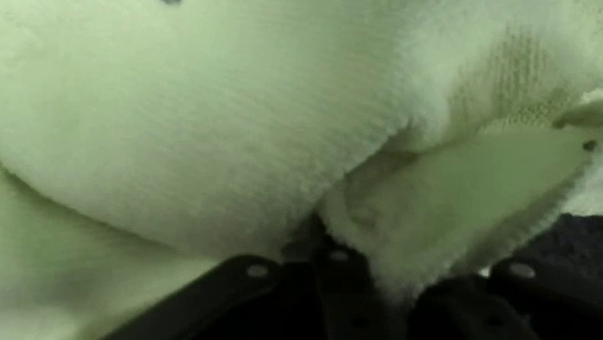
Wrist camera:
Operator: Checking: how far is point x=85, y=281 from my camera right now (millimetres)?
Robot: 138 millimetres
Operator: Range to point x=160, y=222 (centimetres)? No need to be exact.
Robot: 13 centimetres
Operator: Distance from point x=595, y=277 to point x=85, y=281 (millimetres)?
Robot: 184 millimetres
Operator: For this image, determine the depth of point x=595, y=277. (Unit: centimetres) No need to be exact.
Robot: 23 centimetres
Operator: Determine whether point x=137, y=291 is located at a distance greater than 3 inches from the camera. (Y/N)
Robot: Y
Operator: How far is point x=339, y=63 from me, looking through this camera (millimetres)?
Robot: 131 millimetres
